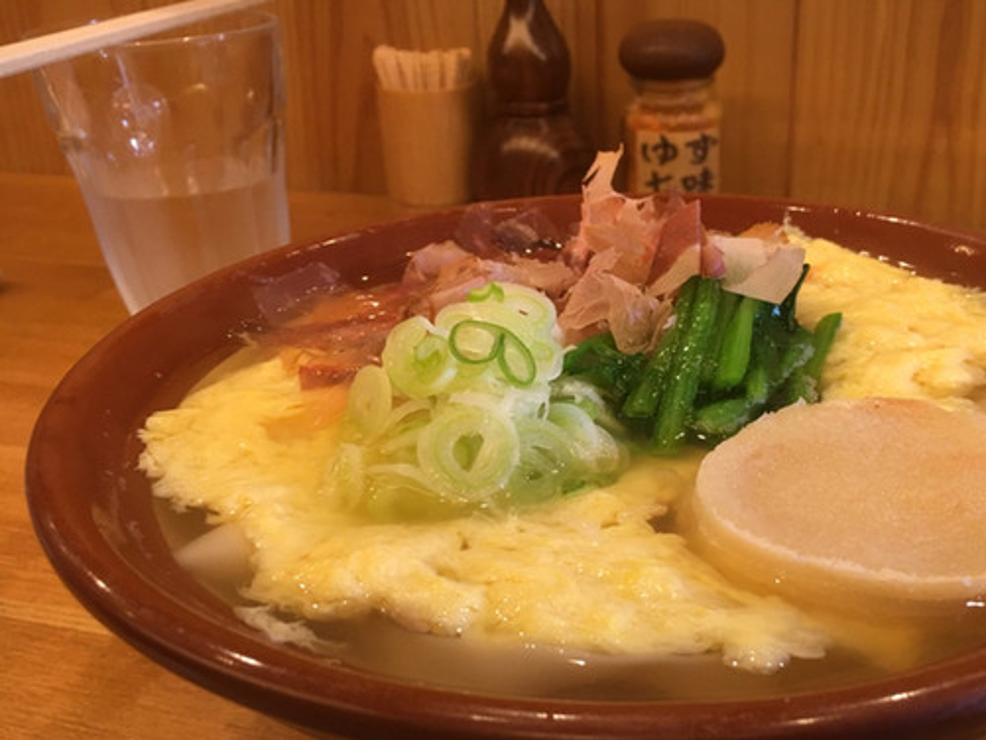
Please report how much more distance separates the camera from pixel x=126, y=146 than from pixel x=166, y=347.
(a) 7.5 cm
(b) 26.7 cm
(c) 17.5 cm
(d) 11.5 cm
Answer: d
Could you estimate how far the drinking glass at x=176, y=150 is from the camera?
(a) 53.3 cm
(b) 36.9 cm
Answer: a
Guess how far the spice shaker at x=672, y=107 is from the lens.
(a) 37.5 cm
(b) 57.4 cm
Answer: b
